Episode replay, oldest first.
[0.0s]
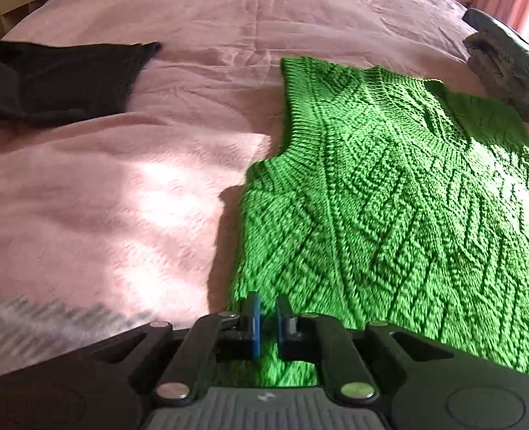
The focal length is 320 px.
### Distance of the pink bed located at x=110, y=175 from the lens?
roughly 210 mm

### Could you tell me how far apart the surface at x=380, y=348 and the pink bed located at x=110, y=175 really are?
roughly 206 mm

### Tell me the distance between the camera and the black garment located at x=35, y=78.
roughly 309 mm

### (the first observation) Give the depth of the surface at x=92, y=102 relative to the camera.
roughly 284 mm

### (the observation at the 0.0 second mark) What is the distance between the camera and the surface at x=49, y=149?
roughly 237 mm

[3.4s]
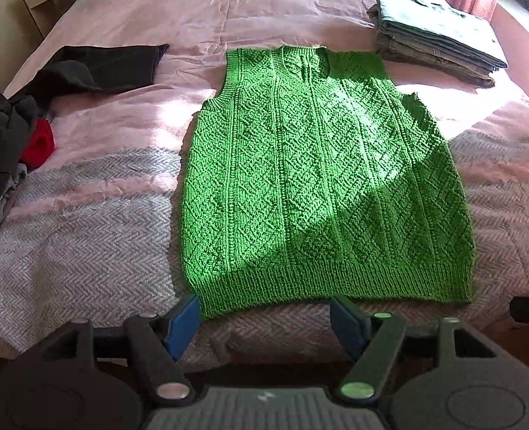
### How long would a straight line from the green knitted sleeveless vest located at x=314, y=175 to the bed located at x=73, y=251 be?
roughly 356 mm

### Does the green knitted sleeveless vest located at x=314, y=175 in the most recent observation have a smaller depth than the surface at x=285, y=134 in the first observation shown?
no

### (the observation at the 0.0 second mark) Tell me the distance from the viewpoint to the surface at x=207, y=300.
roughly 167 mm

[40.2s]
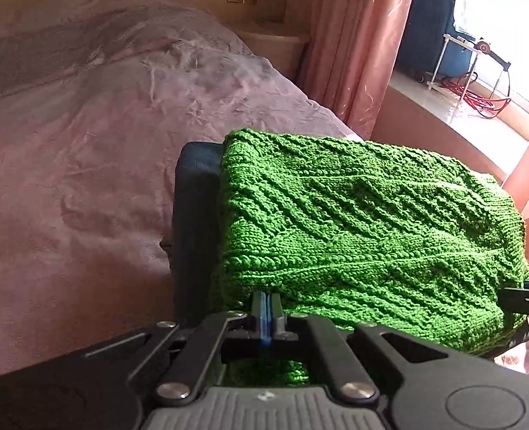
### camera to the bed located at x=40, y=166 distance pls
roughly 375 mm

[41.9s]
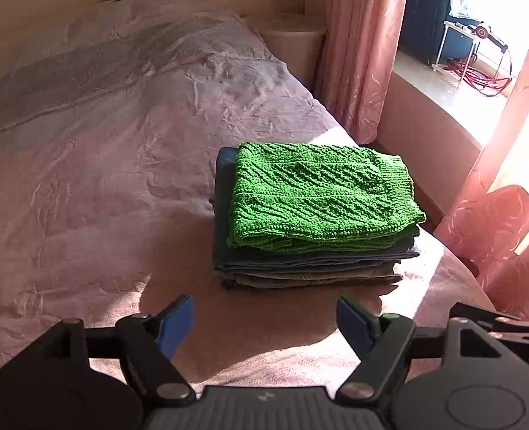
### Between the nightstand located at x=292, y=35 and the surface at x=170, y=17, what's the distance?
roughly 607 mm

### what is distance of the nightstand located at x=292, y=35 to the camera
roughly 1382 mm

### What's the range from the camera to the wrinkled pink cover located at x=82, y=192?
roughly 618 mm

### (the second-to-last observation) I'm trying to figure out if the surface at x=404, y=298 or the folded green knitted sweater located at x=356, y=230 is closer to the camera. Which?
the surface at x=404, y=298

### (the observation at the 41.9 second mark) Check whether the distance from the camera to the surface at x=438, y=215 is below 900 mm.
no

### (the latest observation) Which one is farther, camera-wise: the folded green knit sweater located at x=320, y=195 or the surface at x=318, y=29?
the surface at x=318, y=29

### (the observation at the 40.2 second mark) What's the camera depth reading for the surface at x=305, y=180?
roughly 220 mm

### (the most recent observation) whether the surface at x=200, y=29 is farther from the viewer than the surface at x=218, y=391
yes

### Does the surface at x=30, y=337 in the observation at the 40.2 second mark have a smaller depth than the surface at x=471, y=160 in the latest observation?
yes

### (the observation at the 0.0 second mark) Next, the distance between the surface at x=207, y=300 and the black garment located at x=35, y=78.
roughly 389 mm

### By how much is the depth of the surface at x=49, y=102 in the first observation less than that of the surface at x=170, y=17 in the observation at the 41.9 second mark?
815 mm

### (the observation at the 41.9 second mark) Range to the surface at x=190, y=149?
roughly 717 mm

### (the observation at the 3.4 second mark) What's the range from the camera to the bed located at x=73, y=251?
roughly 376 mm

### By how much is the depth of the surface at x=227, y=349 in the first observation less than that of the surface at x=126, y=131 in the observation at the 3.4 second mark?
418 mm

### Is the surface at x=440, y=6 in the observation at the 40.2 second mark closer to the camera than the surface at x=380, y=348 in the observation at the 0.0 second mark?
no

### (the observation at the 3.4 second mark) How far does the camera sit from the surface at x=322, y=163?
roughly 452 mm

